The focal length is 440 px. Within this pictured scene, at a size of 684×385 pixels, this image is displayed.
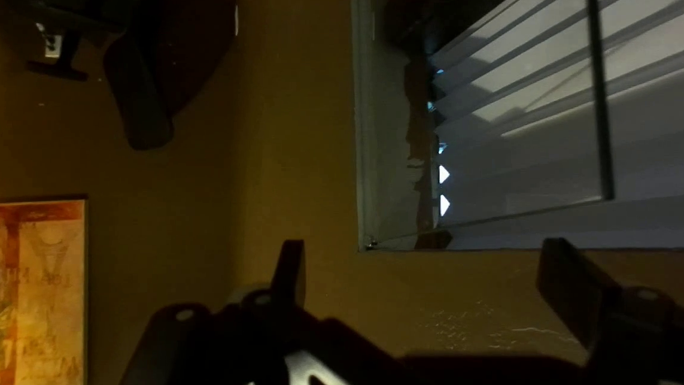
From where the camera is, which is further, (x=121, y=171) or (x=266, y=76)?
(x=121, y=171)

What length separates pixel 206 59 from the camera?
7.396 feet

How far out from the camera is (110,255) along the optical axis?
208.0 centimetres

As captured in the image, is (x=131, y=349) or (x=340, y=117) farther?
(x=131, y=349)

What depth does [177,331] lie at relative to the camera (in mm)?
101

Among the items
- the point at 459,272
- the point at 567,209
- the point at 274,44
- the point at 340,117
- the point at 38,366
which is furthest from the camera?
the point at 38,366

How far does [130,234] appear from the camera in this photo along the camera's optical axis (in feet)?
6.907

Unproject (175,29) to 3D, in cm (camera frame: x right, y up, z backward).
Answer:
(-83.2, 81.6, -221.8)

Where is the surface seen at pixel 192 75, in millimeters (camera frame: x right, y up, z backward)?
(-756, 589, -2236)

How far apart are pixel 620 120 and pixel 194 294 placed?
2.038m

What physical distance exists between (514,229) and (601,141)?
0.142 m

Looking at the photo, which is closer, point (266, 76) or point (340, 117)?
point (340, 117)

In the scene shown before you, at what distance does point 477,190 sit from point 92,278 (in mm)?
2051

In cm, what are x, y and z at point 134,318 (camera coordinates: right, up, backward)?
(-97.5, -59.6, -205.3)

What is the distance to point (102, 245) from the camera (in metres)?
2.084

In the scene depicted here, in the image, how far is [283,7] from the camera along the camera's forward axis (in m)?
1.071

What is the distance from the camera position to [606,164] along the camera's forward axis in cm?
39.5

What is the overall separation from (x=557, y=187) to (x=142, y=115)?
1844 millimetres

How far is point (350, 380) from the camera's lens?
0.080 m

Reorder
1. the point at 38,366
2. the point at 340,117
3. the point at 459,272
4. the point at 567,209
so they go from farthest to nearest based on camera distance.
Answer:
the point at 38,366 > the point at 340,117 > the point at 567,209 > the point at 459,272

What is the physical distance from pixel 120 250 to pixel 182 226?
0.305 m

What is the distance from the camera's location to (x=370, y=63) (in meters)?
0.611

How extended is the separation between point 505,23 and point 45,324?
2.293 m
